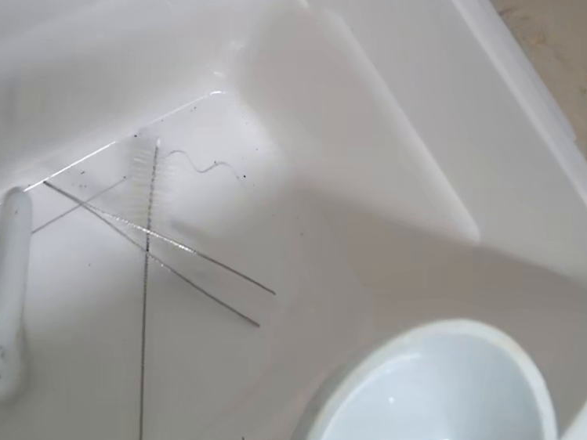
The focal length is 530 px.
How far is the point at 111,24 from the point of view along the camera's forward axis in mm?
209

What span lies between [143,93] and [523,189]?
0.636ft

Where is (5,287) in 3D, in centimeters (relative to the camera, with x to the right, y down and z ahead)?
(-14.6, 3.2, 26.9)

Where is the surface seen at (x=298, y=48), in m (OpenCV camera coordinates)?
(0.003, -0.088, 0.282)

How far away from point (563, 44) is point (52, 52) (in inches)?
17.47

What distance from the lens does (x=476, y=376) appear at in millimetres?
115

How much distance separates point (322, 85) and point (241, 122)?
0.079 metres

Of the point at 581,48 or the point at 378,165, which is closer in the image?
the point at 378,165

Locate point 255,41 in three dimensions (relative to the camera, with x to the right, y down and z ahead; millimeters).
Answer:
(-22, -95, 292)

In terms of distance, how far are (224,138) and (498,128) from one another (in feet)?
0.589

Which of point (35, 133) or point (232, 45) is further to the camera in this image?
point (232, 45)

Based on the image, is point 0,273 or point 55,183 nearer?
point 0,273

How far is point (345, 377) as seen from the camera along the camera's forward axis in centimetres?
9.9

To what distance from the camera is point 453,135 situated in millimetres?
226

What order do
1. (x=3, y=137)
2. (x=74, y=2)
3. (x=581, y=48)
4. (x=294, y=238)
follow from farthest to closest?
(x=581, y=48), (x=294, y=238), (x=3, y=137), (x=74, y=2)

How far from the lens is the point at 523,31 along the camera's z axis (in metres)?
0.458

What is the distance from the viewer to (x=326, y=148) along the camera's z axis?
302 mm

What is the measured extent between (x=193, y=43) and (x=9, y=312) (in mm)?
157

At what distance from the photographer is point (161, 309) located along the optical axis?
0.980ft

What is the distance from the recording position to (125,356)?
11.31 inches

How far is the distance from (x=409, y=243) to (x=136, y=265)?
0.151 metres

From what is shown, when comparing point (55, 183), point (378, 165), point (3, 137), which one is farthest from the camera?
point (55, 183)

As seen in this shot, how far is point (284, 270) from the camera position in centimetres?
32.8
